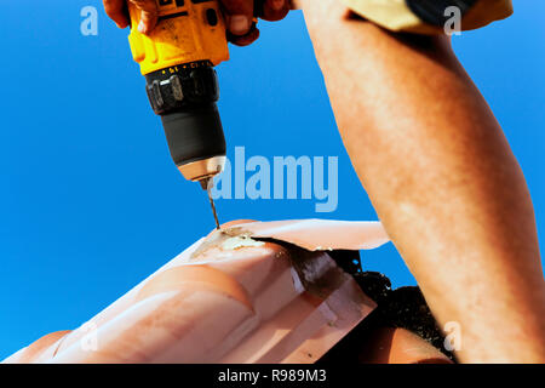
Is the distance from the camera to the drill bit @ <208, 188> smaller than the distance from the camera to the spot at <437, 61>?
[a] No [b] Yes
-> [a] No
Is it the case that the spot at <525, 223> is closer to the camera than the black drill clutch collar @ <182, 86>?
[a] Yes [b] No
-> [a] Yes
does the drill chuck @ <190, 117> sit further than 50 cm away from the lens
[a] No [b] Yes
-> [b] Yes
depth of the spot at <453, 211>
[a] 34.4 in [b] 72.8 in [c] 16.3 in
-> [c] 16.3 in
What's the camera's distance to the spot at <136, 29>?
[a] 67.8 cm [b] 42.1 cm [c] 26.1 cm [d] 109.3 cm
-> [a] 67.8 cm
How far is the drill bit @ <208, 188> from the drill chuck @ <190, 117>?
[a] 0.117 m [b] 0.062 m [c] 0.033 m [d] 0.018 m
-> [b] 0.062 m
